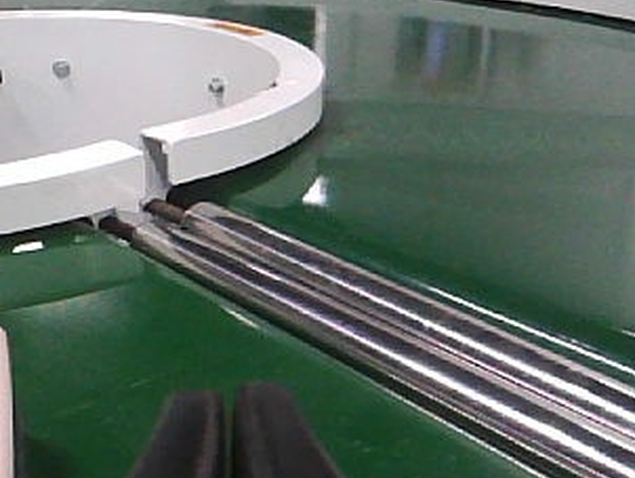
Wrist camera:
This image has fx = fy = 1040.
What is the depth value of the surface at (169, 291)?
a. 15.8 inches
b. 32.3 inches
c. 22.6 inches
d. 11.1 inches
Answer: c
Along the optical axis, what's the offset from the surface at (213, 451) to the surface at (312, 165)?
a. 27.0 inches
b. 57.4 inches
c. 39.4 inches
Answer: a
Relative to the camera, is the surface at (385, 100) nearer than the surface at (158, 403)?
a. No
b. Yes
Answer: a
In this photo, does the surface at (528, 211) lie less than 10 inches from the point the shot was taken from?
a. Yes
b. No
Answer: b
